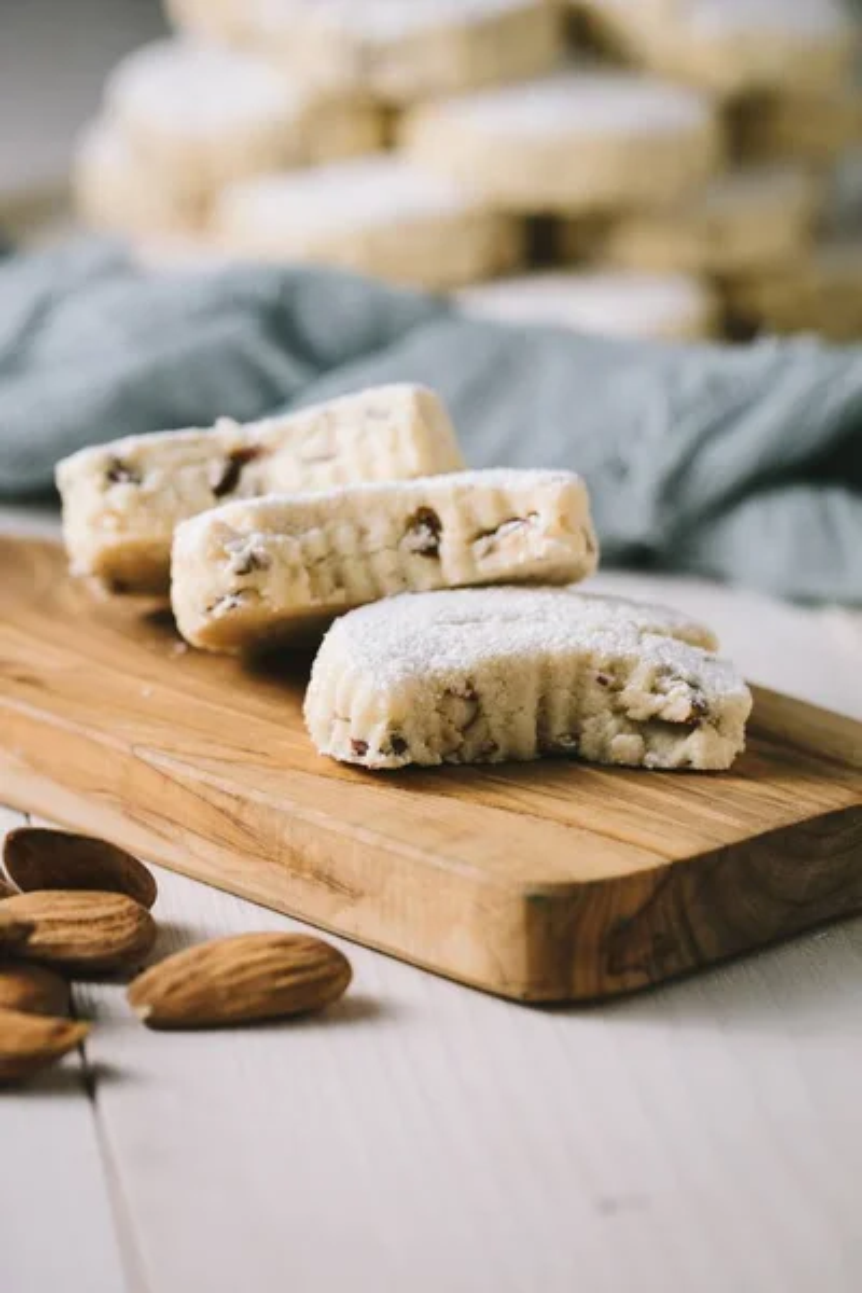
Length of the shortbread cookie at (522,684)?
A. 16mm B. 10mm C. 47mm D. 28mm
C
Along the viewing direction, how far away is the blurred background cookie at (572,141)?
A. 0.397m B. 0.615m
B
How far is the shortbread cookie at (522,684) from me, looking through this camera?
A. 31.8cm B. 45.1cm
A
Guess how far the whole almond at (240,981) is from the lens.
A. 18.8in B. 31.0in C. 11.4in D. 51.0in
C
